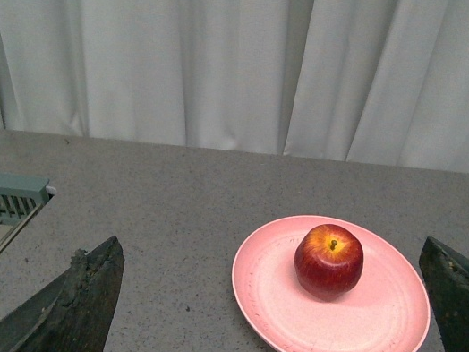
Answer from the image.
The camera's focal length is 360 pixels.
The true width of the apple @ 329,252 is 7cm.
